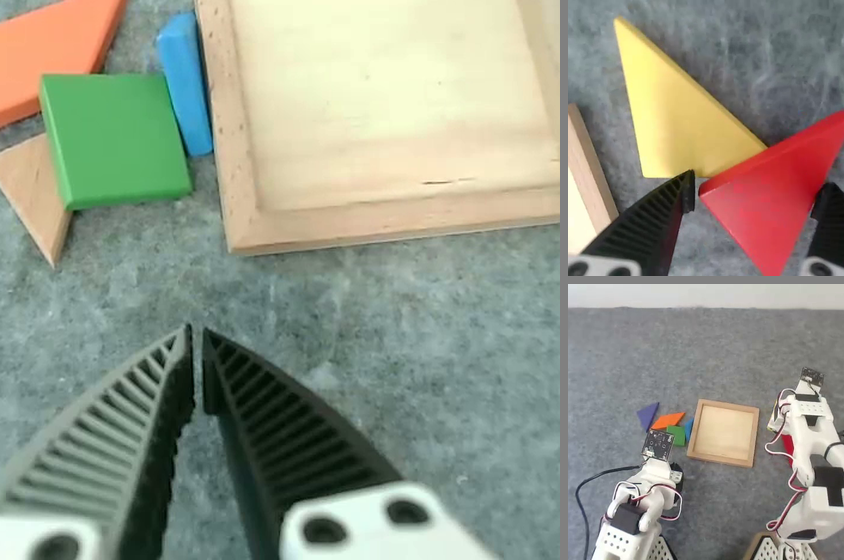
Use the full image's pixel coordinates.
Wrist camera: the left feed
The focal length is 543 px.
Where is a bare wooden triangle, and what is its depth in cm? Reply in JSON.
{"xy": [34, 195], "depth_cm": 15.4}
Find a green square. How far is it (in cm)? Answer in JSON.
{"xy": [113, 140], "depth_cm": 15.2}
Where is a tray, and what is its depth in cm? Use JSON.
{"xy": [237, 166], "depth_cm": 15.7}
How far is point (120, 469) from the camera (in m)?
0.09
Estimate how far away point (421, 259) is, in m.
0.16
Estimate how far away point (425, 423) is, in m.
0.15
